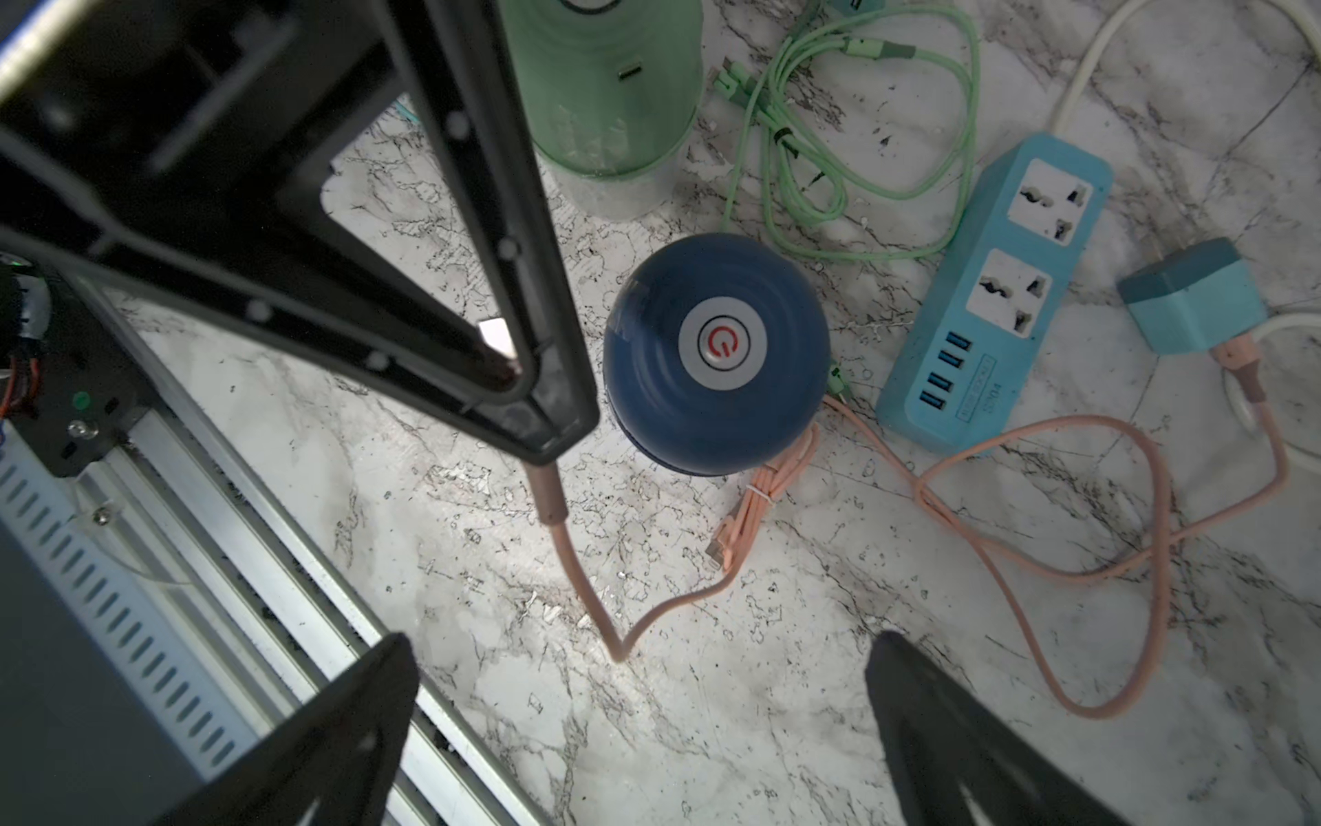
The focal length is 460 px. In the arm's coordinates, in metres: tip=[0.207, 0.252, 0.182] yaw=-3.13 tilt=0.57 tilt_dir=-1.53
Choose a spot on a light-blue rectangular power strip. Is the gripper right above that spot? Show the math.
Light-blue rectangular power strip: pixel (1001, 300)
Going straight down, the gripper lands at: (652, 530)
Gap right in the picture ~ 0.179 m
Gap up in the picture ~ 0.116 m
Picture right, in the arm's axes = (cos(yaw), sin(yaw)) = (cos(-3.13), sin(-3.13)) = (-1.000, -0.012)
Picture up, in the arm's axes = (-sin(yaw), cos(yaw)) = (0.012, -1.000)
Move = gap right * picture right + gap up * picture up = 0.179 * (-1.000, -0.012) + 0.116 * (0.012, -1.000) = (-0.178, -0.118) m
New position = tip + move = (0.207, 0.252) + (-0.178, -0.118) = (0.029, 0.134) m
Distance to move = sqrt((-0.178)**2 + (-0.118)**2) = 0.214 m
Lined up (within 0.02 m)? 0.214 >= 0.02, so no
